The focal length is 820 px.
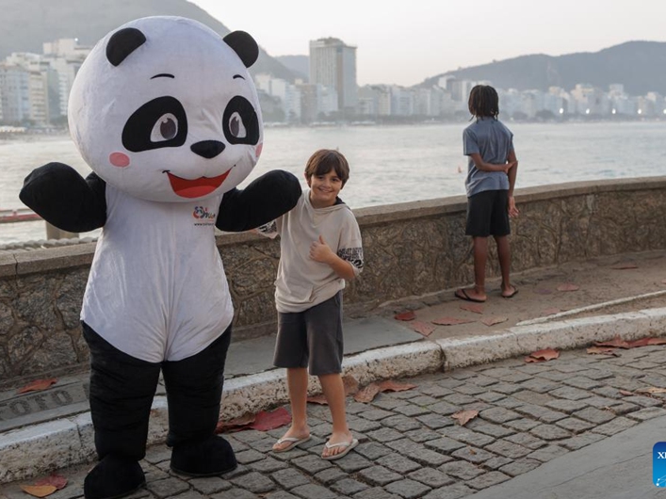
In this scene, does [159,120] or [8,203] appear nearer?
[159,120]

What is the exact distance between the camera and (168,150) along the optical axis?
3595 millimetres

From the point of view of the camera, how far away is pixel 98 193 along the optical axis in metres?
3.84

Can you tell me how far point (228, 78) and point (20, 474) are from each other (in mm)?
2241

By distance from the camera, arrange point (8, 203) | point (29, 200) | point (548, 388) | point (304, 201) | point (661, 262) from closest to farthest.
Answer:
point (29, 200), point (304, 201), point (548, 388), point (661, 262), point (8, 203)

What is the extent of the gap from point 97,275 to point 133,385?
54 cm

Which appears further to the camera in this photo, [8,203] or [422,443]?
[8,203]

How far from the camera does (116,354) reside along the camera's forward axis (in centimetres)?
370

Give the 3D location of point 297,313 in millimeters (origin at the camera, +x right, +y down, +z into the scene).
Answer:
(-187, 332, 4270)

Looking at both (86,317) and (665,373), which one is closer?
(86,317)

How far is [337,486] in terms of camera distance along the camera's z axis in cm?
387

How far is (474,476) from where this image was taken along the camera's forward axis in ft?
12.9

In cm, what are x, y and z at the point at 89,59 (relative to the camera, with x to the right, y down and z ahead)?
(-111, -86, 372)

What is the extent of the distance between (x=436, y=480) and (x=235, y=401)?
1.47 meters

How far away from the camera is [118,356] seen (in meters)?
3.70

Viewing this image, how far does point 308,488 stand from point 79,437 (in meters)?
1.31

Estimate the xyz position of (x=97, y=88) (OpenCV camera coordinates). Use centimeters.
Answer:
(-104, -71, 360)

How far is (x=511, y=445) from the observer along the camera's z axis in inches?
168

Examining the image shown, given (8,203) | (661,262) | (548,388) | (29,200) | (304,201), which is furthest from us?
(8,203)

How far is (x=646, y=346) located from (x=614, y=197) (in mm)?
2936

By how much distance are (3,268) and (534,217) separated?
5.14 m

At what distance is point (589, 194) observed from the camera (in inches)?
336

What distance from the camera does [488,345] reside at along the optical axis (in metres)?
5.83
